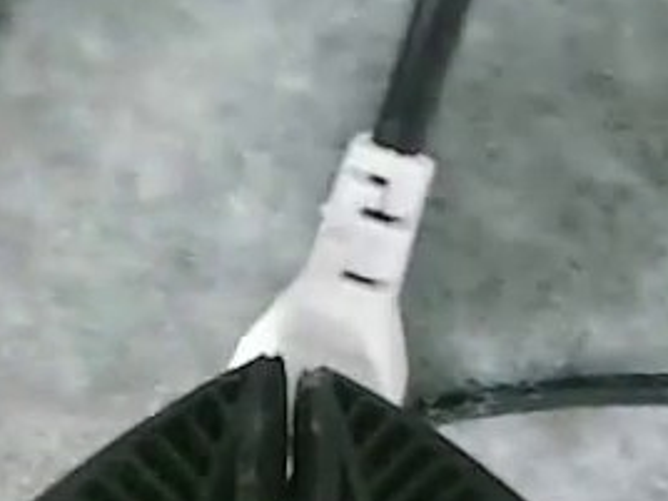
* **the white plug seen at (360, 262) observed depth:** 128 mm
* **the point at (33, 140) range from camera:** 129 mm
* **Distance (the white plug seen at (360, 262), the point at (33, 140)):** 40 mm
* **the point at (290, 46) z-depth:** 122 mm
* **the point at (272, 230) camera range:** 134 mm
